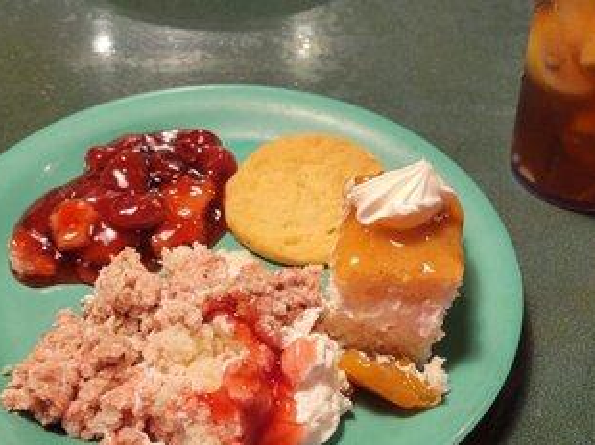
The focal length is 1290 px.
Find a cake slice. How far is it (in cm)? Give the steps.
Pixel: (396, 263)
Opposite edges: (379, 351), (419, 162)
Apparent span = √((419 - 379)² + (351 - 162)²) = 193 px
True span ≈ 8.0 cm
Depth = focal length × true span / apparent span = 1290 × 8.0 / 193 = 53.5 cm
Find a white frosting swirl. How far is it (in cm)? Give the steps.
Pixel: (400, 198)
Opposite edges: (352, 208), (453, 190)
Apparent span = √((453 - 352)² + (208 - 190)²) = 103 px
True span ≈ 4.2 cm
Depth = focal length × true span / apparent span = 1290 × 4.2 / 103 = 52.6 cm
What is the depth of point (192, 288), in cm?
54.5
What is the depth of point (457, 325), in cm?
55.6
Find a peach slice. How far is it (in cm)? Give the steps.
Pixel: (388, 378)
Opposite edges: (340, 357), (438, 401)
Apparent span = √((438 - 340)² + (401 - 357)²) = 107 px
True span ≈ 4.3 cm
Depth = focal length × true span / apparent span = 1290 × 4.3 / 107 = 51.8 cm
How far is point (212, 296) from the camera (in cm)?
53.9
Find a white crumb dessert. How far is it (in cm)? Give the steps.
Pixel: (189, 369)
Opposite edges: (12, 373), (338, 369)
Apparent span = √((338 - 12)² + (373 - 369)²) = 326 px
True span ≈ 12.9 cm
Depth = focal length × true span / apparent span = 1290 × 12.9 / 326 = 51.0 cm
